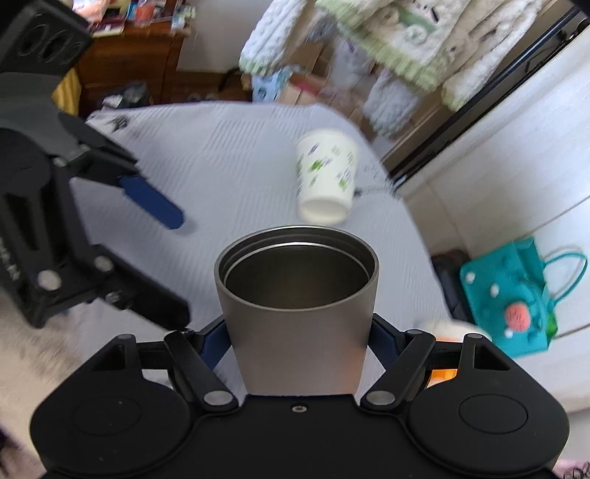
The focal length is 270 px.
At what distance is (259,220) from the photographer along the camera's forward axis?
0.27 m

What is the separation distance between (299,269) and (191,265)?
114 millimetres

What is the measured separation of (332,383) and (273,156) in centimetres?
26.7

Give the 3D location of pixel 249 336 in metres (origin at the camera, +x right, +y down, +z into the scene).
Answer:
(-0.018, 0.029, 0.097)

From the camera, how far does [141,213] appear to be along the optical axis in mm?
214

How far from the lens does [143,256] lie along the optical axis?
0.664 ft

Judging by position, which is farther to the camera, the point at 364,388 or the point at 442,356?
the point at 364,388

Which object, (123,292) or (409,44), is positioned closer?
(123,292)

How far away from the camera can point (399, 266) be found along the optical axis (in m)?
0.33

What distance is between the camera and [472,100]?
43.6 centimetres

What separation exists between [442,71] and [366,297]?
2.411ft

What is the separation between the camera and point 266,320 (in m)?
0.09

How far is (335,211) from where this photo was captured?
0.27m

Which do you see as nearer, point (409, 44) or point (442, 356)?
point (442, 356)

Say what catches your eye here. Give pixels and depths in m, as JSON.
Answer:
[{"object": "grey metal cup", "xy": [299, 317], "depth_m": 0.086}]

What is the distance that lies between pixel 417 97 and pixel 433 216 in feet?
1.34

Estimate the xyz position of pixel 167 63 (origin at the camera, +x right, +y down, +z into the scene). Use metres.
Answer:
(-0.477, -0.715, 0.744)

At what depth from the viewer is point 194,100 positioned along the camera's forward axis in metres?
1.15
